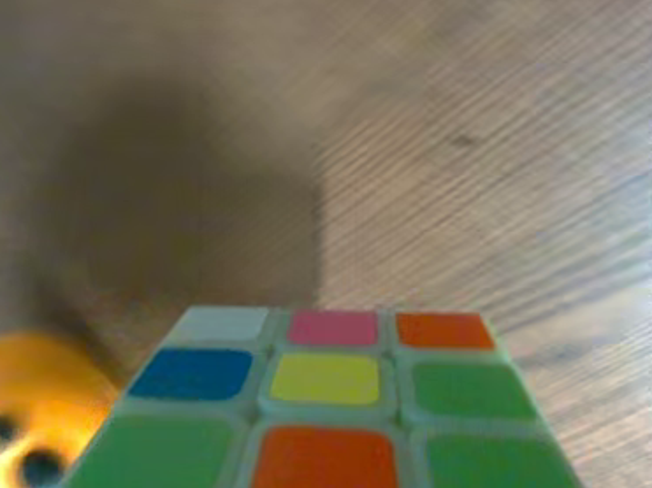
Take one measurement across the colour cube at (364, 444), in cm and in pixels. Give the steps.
Real size ≈ 5.6 cm
Edges: (88, 444), (556, 444)
Size in pixels = 556 − 88 = 468 px
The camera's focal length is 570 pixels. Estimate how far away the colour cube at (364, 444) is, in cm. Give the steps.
Depth = focal length × real size / size in pixels = 570 × 5.6 / 468 = 6.8 cm
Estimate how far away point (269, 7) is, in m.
0.14
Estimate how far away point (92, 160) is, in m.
0.17
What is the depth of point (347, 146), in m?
0.15
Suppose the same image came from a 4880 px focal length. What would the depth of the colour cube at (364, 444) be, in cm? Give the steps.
Depth = focal length × real size / size in pixels = 4880 × 5.6 / 468 = 58.4 cm
